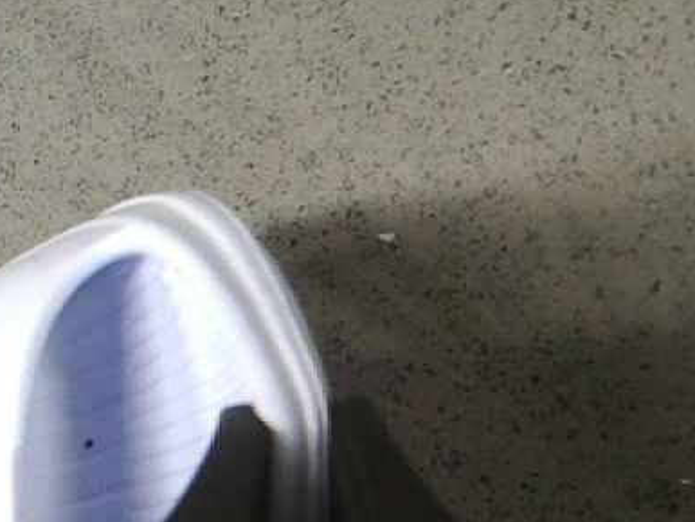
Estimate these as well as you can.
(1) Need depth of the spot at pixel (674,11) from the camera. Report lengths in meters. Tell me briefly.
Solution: It's about 0.251 m away.
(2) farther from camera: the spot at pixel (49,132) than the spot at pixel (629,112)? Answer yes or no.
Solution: Yes.
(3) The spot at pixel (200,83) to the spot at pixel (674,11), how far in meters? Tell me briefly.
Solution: About 0.152 m.
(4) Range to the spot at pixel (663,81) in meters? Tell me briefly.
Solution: That's 0.246 m.
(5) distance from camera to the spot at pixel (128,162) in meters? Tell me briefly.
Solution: The spot at pixel (128,162) sits about 0.305 m away.
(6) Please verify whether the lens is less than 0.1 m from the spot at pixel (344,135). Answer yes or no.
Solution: No.
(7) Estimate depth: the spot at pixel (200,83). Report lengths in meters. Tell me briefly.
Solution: Its depth is about 0.304 m.
